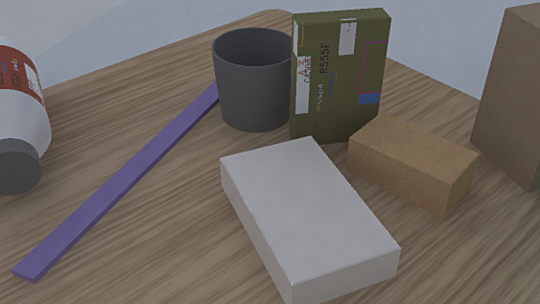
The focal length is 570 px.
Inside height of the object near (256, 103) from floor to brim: 5.0 cm
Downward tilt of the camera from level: 37 degrees
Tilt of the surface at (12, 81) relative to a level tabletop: 27 degrees
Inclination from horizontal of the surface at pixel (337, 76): 90 degrees
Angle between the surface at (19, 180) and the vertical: 0 degrees
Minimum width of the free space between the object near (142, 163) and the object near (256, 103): 0.6 cm
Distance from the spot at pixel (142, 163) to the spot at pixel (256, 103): 8.2 cm
